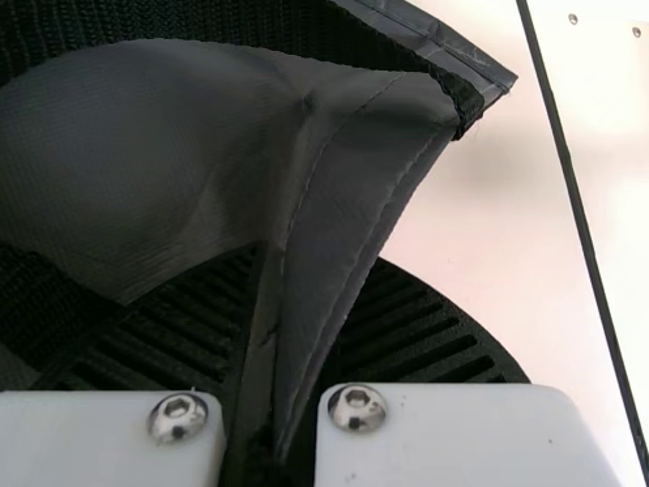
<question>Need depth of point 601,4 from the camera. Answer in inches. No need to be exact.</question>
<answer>Around 23 in</answer>
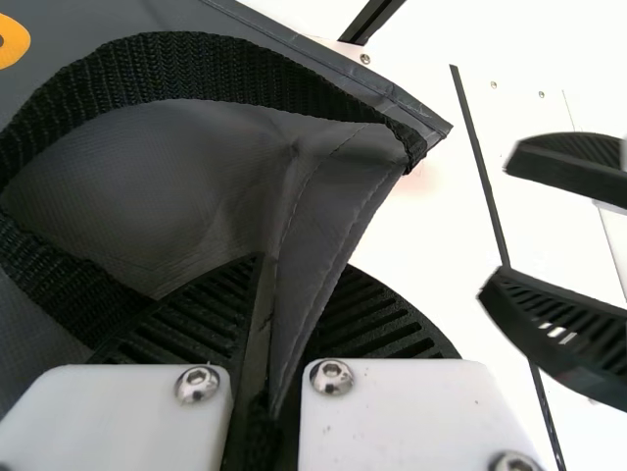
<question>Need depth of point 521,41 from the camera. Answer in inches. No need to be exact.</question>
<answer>Around 21 in</answer>
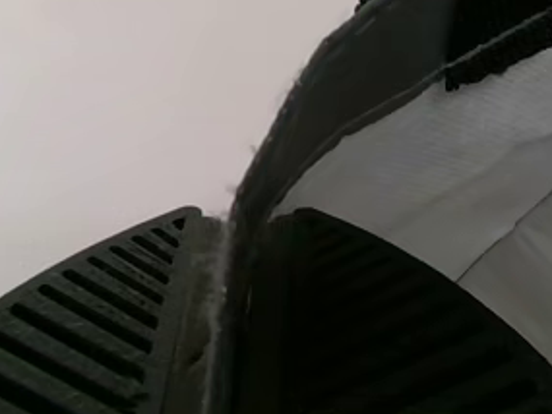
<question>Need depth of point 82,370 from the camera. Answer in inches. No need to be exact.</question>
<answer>Around 4 in</answer>
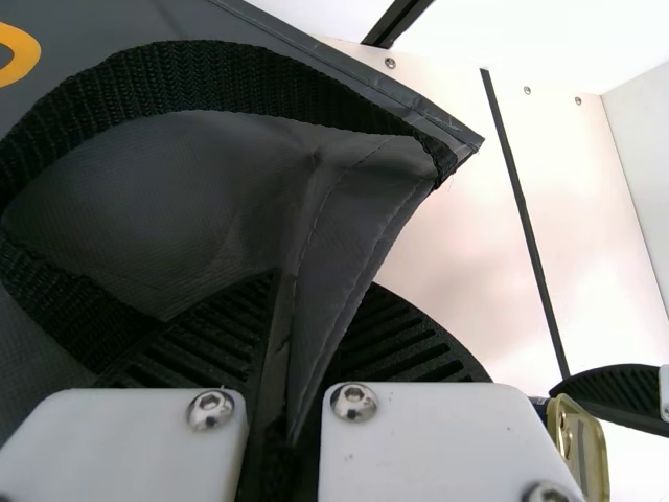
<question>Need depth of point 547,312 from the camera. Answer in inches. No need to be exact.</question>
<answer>Around 20 in</answer>
